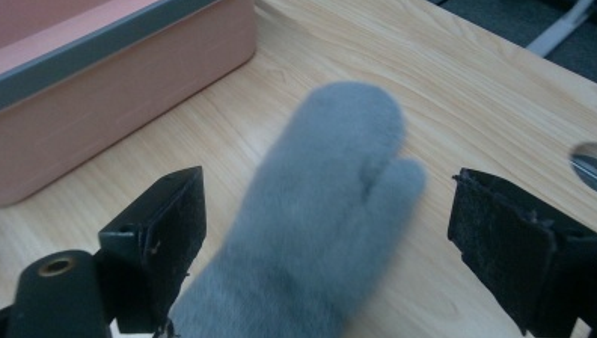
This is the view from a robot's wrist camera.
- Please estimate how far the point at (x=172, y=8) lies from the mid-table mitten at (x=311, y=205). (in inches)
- That's roughly 6.0 in.
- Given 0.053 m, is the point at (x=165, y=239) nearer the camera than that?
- No
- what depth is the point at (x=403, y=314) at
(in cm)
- Roughly 19.1 cm from the viewpoint.
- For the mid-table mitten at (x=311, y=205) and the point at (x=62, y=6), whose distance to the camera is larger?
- The point at (x=62, y=6) is further away.
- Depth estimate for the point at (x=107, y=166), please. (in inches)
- Roughly 9.5 in.
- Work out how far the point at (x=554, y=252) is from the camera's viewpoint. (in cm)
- Roughly 6.2 cm.
